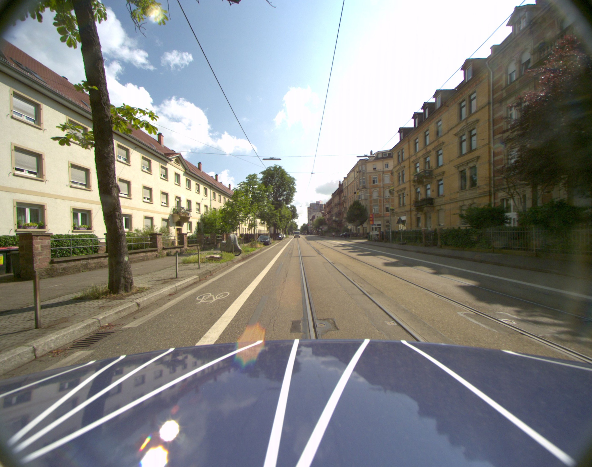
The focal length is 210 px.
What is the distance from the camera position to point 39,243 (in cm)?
710

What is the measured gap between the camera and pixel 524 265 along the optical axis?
8639 mm

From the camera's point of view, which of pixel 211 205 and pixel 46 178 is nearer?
pixel 46 178

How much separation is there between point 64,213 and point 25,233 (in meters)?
2.32

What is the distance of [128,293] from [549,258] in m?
16.0

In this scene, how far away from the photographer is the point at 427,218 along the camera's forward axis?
2792 cm

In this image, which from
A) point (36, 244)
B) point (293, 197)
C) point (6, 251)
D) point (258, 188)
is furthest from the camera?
point (293, 197)

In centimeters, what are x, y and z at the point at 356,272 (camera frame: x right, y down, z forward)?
(239, 147, 838)

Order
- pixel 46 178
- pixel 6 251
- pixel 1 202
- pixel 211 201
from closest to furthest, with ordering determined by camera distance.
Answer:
1. pixel 6 251
2. pixel 1 202
3. pixel 46 178
4. pixel 211 201

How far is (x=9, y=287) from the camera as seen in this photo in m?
6.52

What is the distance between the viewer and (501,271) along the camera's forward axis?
25.9 ft

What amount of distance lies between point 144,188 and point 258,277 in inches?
764

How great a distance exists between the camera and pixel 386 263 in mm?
10527

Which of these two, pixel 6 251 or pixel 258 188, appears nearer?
pixel 6 251

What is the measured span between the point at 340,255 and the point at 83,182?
61.6 ft

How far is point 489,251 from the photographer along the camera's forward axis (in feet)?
39.9

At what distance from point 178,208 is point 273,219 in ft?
52.3

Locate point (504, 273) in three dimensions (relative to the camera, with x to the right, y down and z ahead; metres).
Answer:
(7.75, 1.39, 7.77)

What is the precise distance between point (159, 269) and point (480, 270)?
13903 millimetres

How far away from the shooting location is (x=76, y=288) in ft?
21.1

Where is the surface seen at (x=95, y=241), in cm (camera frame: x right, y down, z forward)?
(-913, 25, 941)

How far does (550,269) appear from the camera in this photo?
7.61 metres
